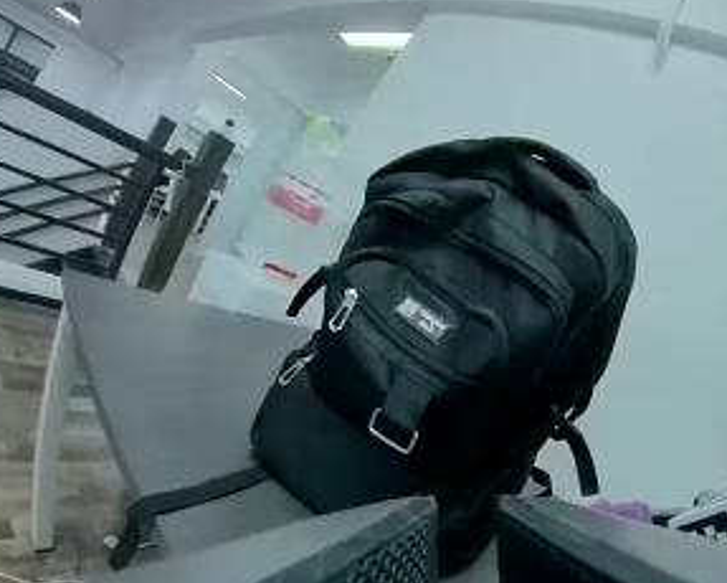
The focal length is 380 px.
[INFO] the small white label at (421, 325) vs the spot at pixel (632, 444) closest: small white label at (421, 325)
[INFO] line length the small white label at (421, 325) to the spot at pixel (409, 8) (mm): 1808
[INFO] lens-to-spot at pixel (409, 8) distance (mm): 1566
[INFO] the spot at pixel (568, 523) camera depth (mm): 74
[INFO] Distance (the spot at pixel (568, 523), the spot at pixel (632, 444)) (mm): 869
